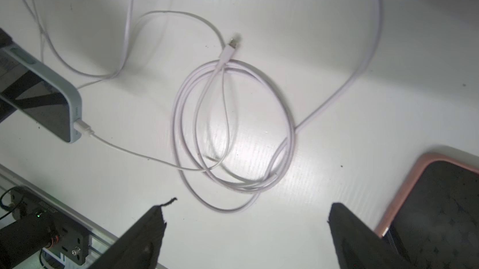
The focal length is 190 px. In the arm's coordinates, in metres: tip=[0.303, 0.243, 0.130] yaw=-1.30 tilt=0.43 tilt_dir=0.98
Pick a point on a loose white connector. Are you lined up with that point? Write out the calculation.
Loose white connector: pixel (232, 44)
Where the gripper would land: (278, 142)
Offset right in the picture ≈ -0.051 m
Offset up in the picture ≈ 0.097 m
Picture right, in the arm's axes = (cos(yaw), sin(yaw)) = (cos(-1.30), sin(-1.30)) = (0.267, -0.964)
Picture up, in the arm's axes = (-sin(yaw), cos(yaw)) = (0.964, 0.267)
Move = offset right × picture right + offset up × picture up = -0.051 × (0.267, -0.964) + 0.097 × (0.964, 0.267) = (0.080, 0.075) m
New position = tip + move = (0.303, 0.243) + (0.080, 0.075) = (0.383, 0.318) m
Distance to move = √(0.080² + 0.075²) = 0.110 m
Lined up (within 0.02 m)? 0.110 ≥ 0.02, so no
